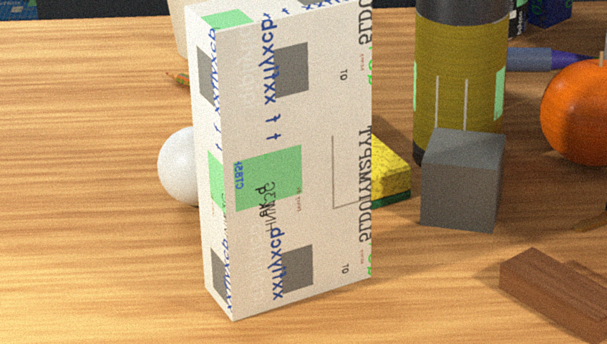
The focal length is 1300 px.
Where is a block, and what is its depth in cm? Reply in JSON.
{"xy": [462, 180], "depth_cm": 78.9}
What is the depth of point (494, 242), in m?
0.794
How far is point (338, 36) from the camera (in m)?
0.677
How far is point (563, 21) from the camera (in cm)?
107.8
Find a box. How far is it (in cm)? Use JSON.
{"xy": [281, 147], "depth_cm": 69.1}
